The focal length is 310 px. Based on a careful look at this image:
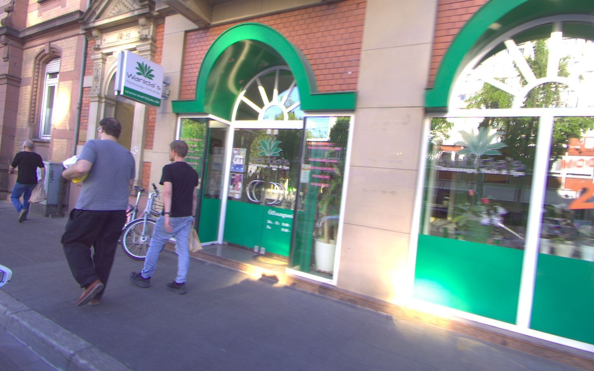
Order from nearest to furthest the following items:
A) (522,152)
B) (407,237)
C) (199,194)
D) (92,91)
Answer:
(407,237) < (199,194) < (92,91) < (522,152)

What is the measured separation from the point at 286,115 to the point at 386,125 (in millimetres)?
2024

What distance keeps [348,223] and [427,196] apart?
1.02 m

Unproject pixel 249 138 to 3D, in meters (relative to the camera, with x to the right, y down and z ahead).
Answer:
(-1.45, -1.60, 9.12)

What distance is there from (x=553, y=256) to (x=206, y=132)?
17.0 feet

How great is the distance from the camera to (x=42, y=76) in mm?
8828

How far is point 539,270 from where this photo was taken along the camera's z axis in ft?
10.3

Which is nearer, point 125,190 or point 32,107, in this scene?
point 125,190

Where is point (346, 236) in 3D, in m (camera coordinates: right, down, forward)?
(0.63, 0.53, 3.95)

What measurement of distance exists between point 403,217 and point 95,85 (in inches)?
289

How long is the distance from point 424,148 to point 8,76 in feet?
38.0

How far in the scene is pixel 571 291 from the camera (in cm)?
302

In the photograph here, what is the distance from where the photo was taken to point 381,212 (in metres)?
3.76

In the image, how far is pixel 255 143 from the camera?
9398mm

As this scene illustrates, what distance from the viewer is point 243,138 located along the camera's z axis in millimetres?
8881

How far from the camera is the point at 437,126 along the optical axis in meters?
3.85

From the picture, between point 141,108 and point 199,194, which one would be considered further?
point 141,108

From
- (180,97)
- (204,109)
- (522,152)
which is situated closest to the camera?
(204,109)

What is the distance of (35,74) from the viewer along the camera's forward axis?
346 inches

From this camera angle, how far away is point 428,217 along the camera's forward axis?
12.7ft

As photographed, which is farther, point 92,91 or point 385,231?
point 92,91

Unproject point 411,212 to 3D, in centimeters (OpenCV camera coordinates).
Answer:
(133, 22, 360)

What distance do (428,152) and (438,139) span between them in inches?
7.1
